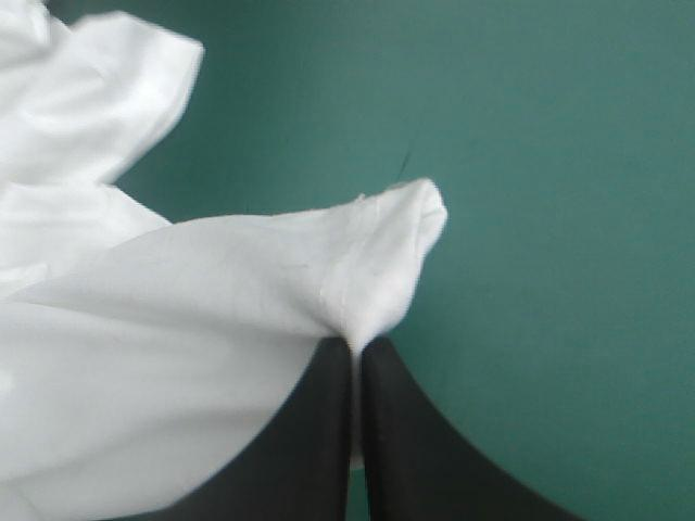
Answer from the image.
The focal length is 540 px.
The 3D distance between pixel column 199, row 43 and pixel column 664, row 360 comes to 29.6 cm.
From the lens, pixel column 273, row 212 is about 28.7 cm away.
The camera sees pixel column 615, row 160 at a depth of 28.2 cm.
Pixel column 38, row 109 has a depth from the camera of 27.7 cm.
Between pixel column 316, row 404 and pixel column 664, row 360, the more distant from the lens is pixel column 664, row 360.
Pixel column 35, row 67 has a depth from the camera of 28.0 cm.
